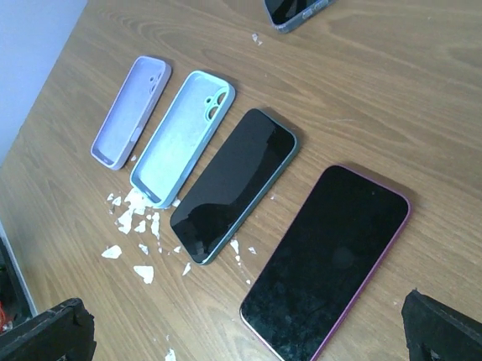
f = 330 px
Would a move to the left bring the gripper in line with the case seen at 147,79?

Yes

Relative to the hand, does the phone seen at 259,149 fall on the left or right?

Hmm, right.

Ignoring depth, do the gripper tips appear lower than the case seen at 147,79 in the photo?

Yes.

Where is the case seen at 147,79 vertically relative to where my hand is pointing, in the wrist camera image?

I'd say 2.7 cm up.

